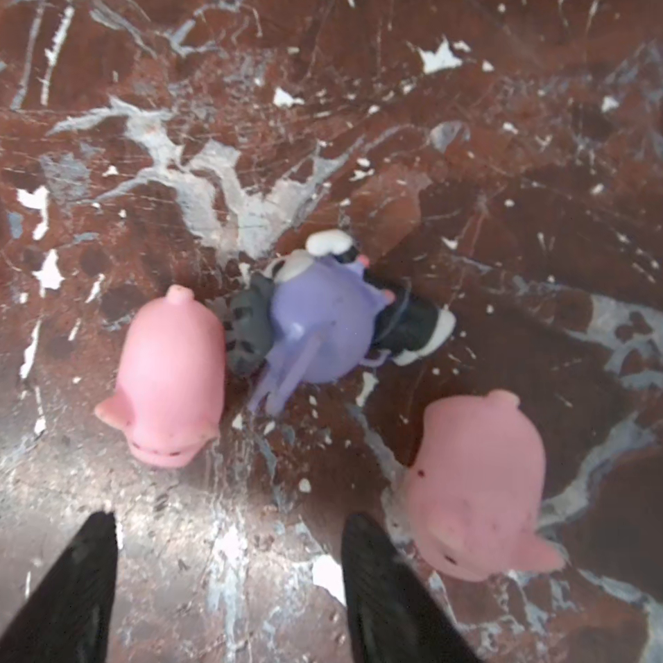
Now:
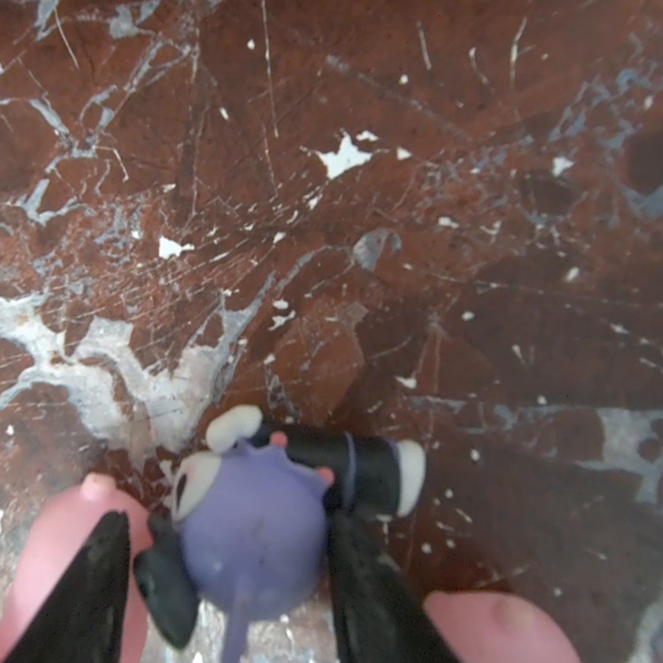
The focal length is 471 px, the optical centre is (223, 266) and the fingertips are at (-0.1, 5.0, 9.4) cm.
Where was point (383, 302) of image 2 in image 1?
[445, 178]
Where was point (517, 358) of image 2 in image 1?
[539, 243]
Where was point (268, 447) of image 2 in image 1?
[351, 264]
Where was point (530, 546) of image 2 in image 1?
[515, 385]
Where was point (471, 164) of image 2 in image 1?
[539, 87]
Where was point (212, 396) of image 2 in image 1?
[293, 221]
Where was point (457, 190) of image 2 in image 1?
[523, 104]
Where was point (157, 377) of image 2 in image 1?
[252, 197]
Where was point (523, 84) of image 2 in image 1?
[594, 34]
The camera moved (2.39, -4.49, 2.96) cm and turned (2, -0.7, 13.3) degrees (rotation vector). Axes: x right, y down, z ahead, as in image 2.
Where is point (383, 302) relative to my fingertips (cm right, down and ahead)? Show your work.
Same point in image 1: (445, 178)
Lens distortion: small
Without the rotation = (445, 178) rotated by (-2, 0.7, -13.3) degrees = (426, 145)
Shift in y = 145 − 302 = -157 px
Pixels from centre = 145 − 266 = -121 px
Depth = (focal length × move down − pixels from centre × move ahead) / shift = (471 × (-4.49) − (-121) × 2.96) / (-157) = (-2114.79 − (-358.16)) / (-157) = -1756.63 / (-157) = 11.2 cm
Right of the camera = (x − centre x) × depth / focal length = (383 − 223) × 11.2 / 471 = 3.8 cm
Down from the camera = (y − centre y) × depth / focal length = (302 − 266) × 11.2 / 471 = 0.9 cm
Offset = (right, down, depth) − fingertips = (3.8, 0.9, 11.2) − (-0.1, 5.0, 9.4) = (3.9, -4.1, 1.8) cm
Between the fingers? no
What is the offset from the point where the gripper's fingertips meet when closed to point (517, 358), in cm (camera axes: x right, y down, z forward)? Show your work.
Same point in image 1: (539, 243)
Lens distortion: small
Without the rotation = (539, 243) rotated by (-2, 0.7, -13.3) degrees = (534, 186)
Shift in y = 186 − 358 = -172 px
Pixels from centre = 186 − 266 = -80 px
Depth = (focal length × move down − pixels from centre × move ahead) / shift = (471 × (-4.49) − (-80) × 2.96) / (-172) = (-2114.79 − (-236.8)) / (-172) = -1877.99 / (-172) = 10.9 cm
Right of the camera = (x − centre x) × depth / focal length = (517 − 223) × 10.9 / 471 = 6.8 cm
Down from the camera = (y − centre y) × depth / focal length = (358 − 266) × 10.9 / 471 = 2.1 cm
Offset = (right, down, depth) − fingertips = (6.8, 2.1, 10.9) − (-0.1, 5.0, 9.4) = (6.9, -2.9, 1.5) cm
Between the fingers? no
